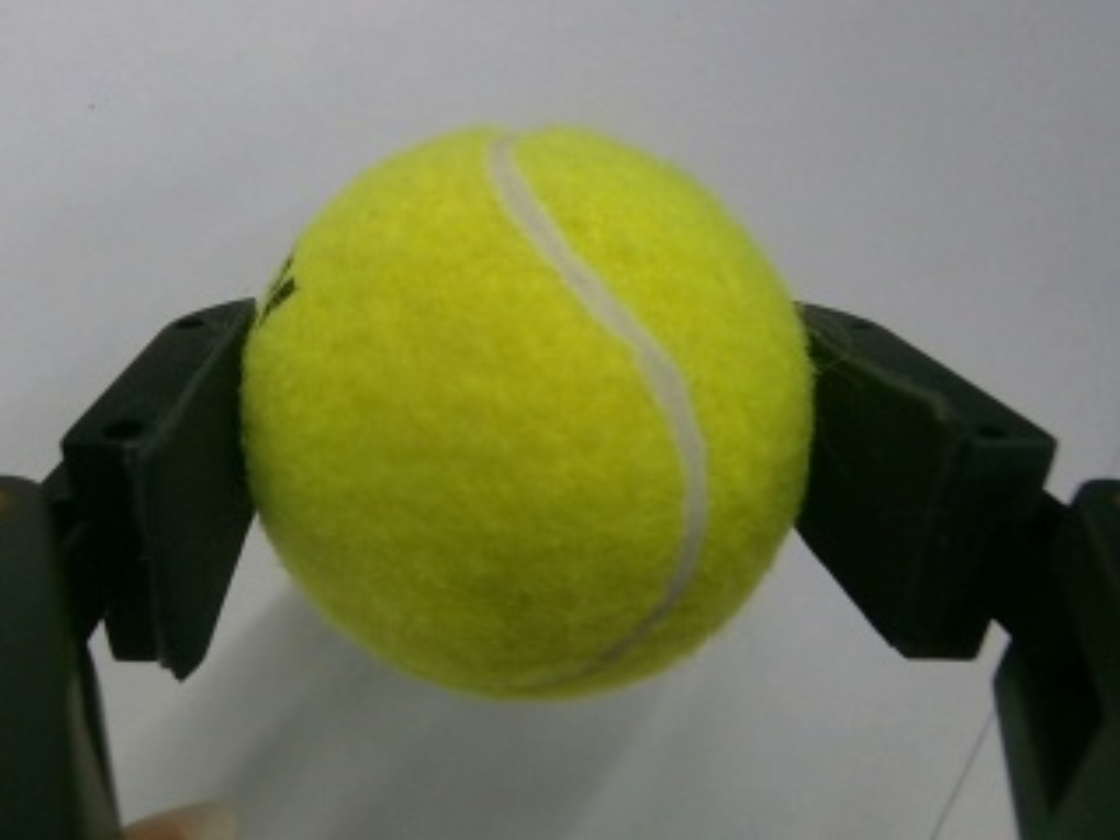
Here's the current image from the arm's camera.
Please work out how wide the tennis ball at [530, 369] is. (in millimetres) 66 mm, roughly.
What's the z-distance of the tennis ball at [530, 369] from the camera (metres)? Close to 0.074 m.
